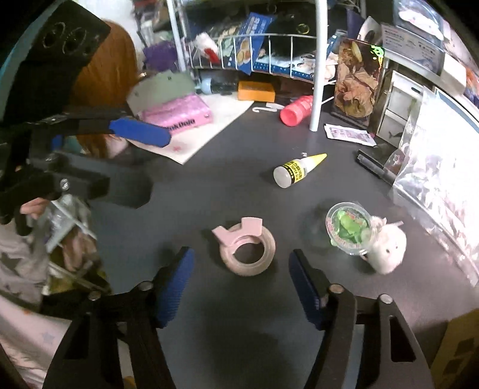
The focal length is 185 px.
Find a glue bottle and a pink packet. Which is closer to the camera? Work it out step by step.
Glue bottle: at (296, 171), depth ≈ 17.2 cm
Pink packet: at (177, 115), depth ≈ 24.9 cm
Depths: 17.2 < 24.9
Closer: glue bottle
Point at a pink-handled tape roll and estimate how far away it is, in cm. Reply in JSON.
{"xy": [247, 247], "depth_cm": 15.0}
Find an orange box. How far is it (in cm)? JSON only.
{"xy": [256, 90], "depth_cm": 29.7}
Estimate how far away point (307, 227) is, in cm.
15.5
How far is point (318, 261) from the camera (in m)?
0.135
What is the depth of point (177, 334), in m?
0.110
